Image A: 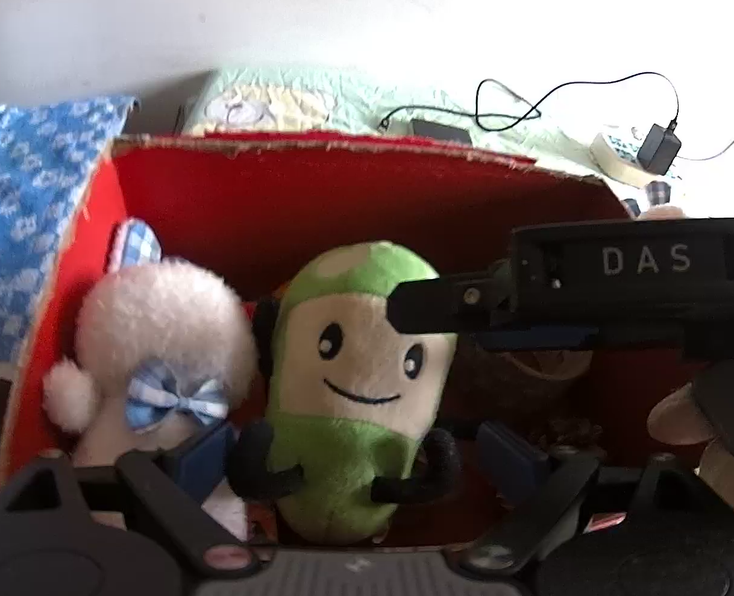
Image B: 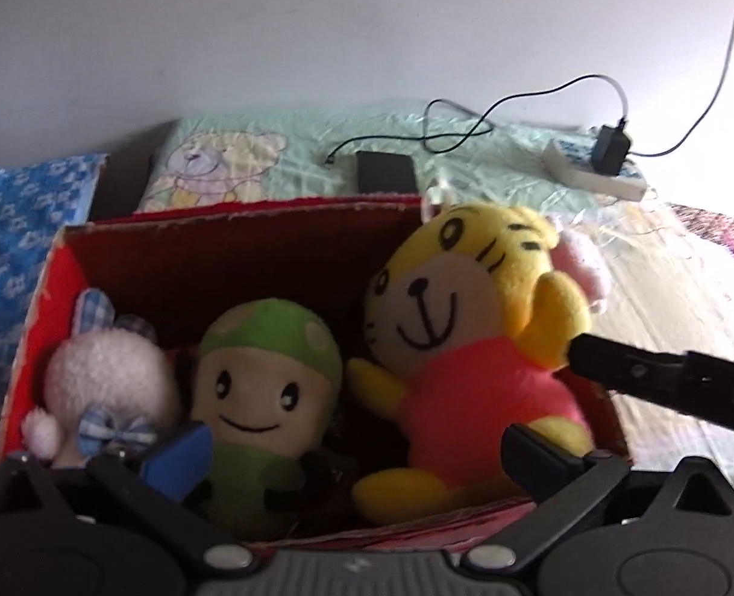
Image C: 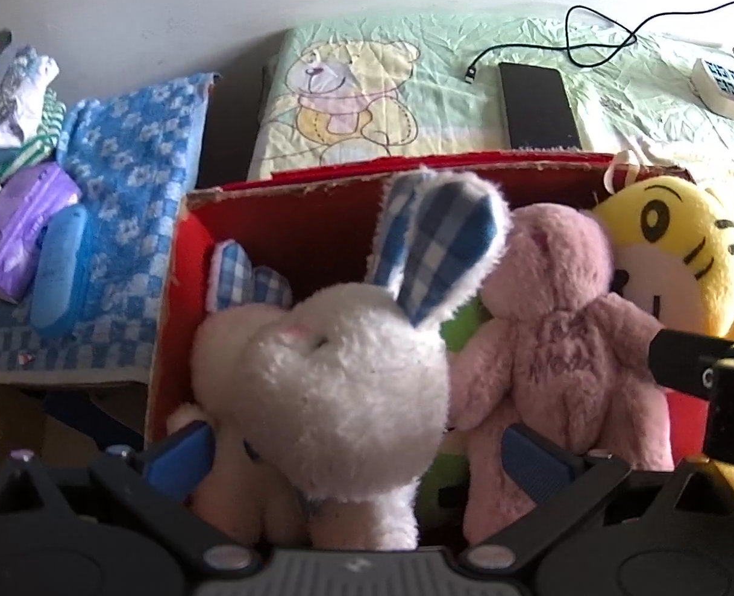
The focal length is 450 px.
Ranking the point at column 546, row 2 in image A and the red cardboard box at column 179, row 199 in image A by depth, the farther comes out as the point at column 546, row 2 in image A.
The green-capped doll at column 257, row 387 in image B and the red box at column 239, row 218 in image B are 10.6 cm apart.
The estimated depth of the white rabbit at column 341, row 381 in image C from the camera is 12.7 cm.
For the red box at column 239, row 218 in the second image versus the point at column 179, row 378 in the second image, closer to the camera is the point at column 179, row 378 in the second image.
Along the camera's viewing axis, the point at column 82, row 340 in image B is 18.9 cm out.
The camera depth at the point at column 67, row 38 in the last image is 47.8 cm.
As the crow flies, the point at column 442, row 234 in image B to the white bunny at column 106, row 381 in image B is 18.5 cm.
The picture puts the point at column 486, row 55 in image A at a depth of 57.6 cm.
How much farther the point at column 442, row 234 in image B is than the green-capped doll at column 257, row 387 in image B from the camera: 3.7 cm.
